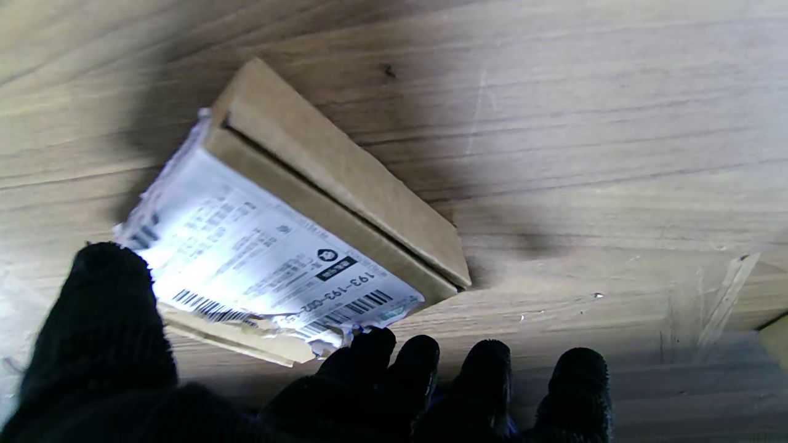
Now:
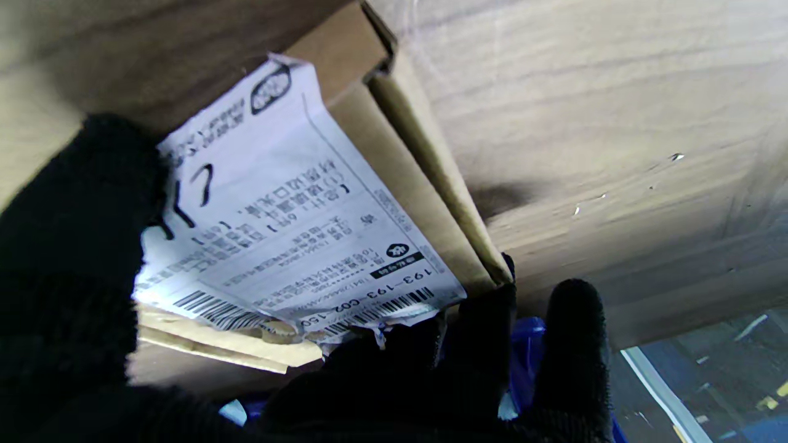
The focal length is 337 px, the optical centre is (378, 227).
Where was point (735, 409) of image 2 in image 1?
out of view
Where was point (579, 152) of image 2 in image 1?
[517, 280]
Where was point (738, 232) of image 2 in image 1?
[676, 360]
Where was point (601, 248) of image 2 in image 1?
[549, 349]
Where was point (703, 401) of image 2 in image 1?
out of view
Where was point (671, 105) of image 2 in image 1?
[582, 263]
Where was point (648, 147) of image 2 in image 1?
[572, 286]
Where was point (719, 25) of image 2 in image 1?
[606, 226]
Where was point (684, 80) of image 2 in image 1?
[589, 251]
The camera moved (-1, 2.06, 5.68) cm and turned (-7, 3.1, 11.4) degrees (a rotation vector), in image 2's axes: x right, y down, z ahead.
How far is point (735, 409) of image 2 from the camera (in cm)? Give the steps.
Match in image 1: out of view, so can't triangulate
Depth by eye ≈ 40.2 cm
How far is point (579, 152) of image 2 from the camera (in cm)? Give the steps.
Match in image 1: (517, 280)
Lens distortion: small
Without the rotation = (517, 280) rotated by (7, -3.1, -11.4) degrees = (499, 212)
Disparity in x = 499 − 579 = -80 px
Pixels from centre = 499 − 378 = 121 px
Depth = (focal length × move right − pixels from centre × move ahead) ÷ disparity = (337 × (-1) − 121 × 5.68) ÷ (-80) = (-337 − 687.28) ÷ (-80) = -1024.28 ÷ (-80) = 12.8 cm
